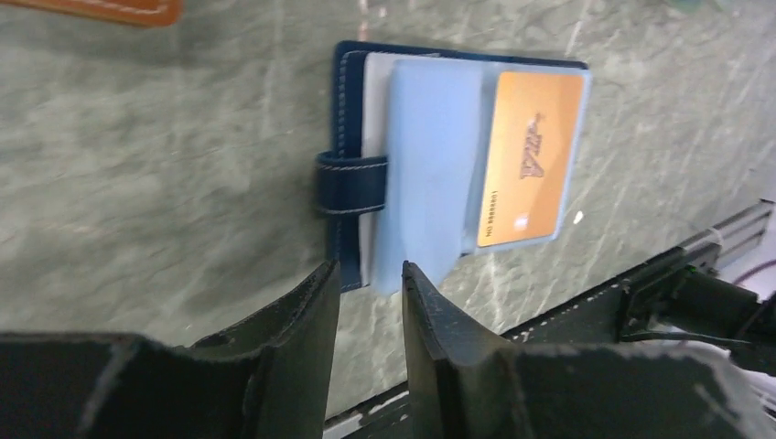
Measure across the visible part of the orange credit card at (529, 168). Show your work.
Physical size ≈ 8.5 cm
Opposite edges: (520, 239), (542, 73)
Size in pixels = √((542 − 520)² + (239 − 73)²) = 167 px
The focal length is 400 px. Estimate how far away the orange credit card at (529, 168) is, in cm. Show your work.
Depth = focal length × physical size / size in pixels = 400 × 8.5 / 167 = 20.4 cm
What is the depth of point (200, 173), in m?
0.136
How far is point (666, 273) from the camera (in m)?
0.391
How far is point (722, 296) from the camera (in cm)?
37.1
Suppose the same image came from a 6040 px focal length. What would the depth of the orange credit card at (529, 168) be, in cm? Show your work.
Depth = focal length × physical size / size in pixels = 6040 × 8.5 / 167 = 307.4 cm
